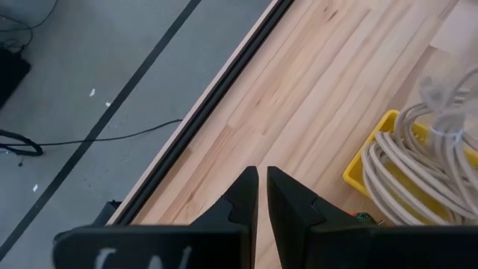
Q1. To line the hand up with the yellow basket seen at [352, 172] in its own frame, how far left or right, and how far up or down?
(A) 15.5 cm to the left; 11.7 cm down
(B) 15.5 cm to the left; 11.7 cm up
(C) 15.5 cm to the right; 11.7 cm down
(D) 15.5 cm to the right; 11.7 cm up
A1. C

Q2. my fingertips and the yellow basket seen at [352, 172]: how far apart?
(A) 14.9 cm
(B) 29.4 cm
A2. B

